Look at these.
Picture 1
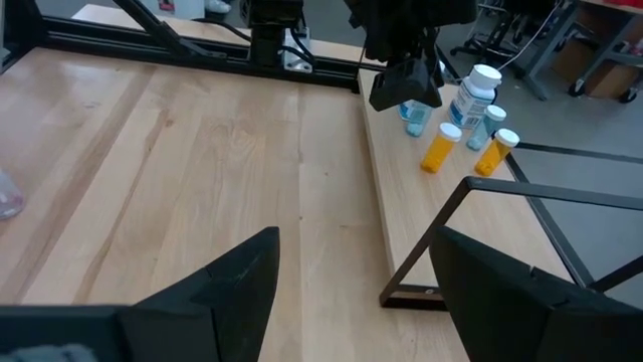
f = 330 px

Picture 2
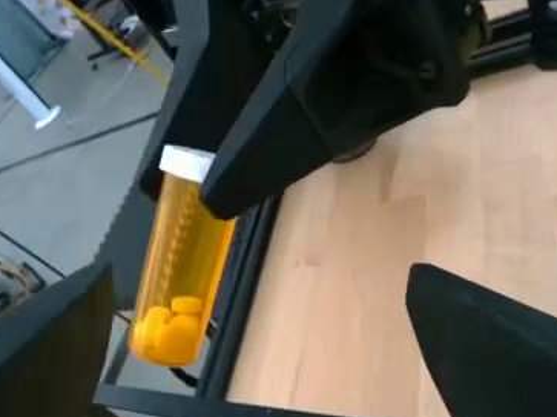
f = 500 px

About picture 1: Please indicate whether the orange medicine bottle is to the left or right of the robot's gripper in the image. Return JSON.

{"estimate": "right"}

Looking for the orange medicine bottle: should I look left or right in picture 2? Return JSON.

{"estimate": "left"}

